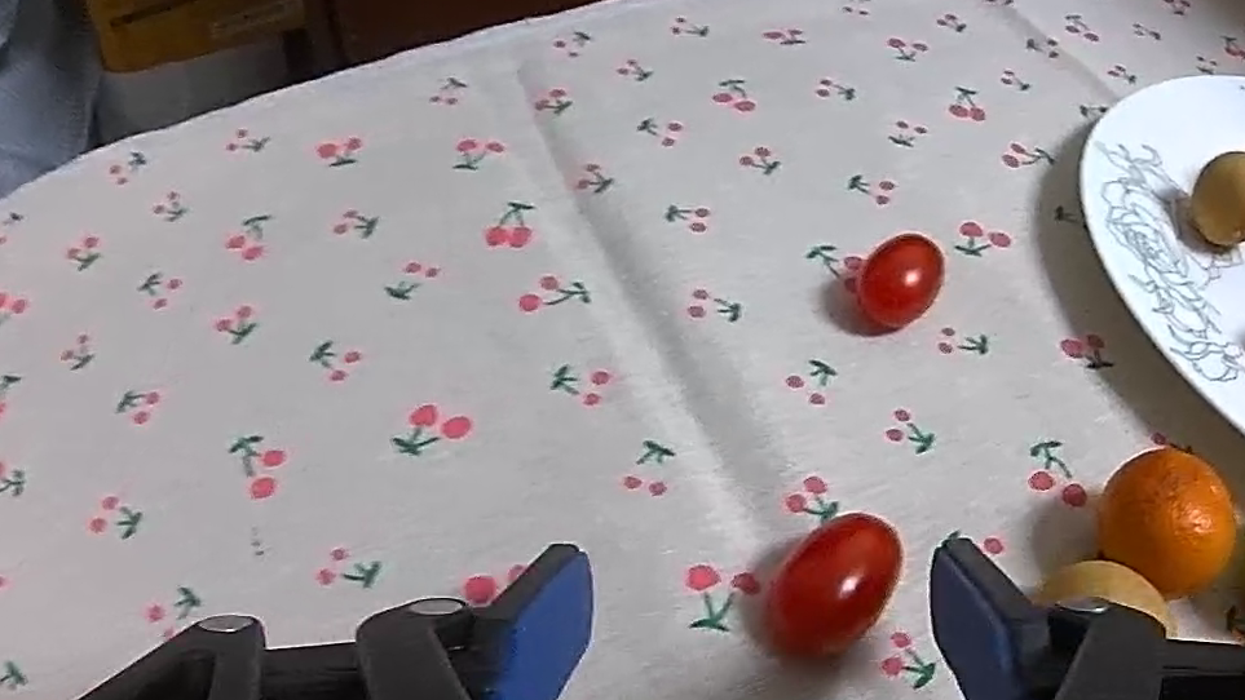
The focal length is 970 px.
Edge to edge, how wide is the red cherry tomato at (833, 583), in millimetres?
20 mm.
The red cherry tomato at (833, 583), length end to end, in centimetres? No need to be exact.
3 cm.
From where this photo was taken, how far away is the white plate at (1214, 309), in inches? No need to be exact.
10 in.
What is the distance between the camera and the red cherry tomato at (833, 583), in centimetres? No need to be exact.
17 cm.
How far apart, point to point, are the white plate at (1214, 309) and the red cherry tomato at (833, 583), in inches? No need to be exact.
6 in.
